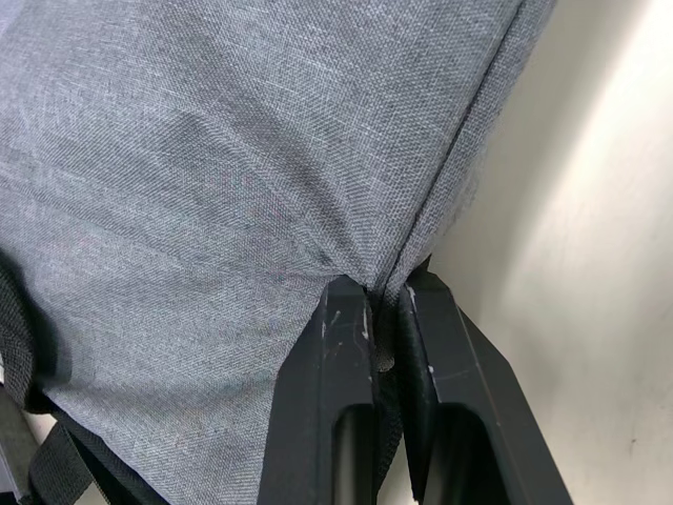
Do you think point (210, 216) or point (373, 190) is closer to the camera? Point (373, 190).
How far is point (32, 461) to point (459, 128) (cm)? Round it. About 22 centimeters.
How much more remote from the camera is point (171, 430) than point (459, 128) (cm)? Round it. About 4 centimeters.
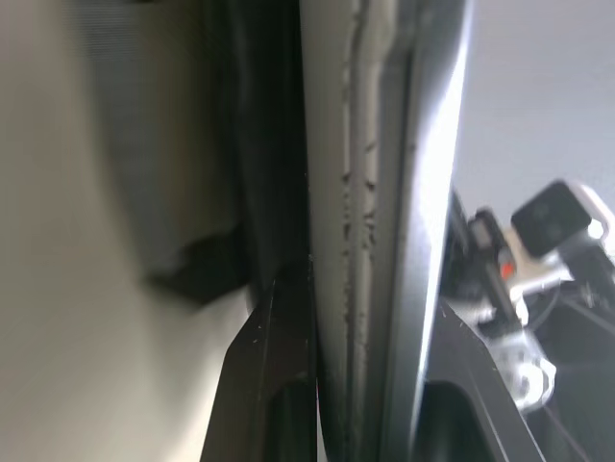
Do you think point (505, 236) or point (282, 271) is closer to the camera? Point (282, 271).
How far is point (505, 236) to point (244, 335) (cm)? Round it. About 23 centimeters.
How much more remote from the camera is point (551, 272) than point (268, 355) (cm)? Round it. About 18 centimeters.
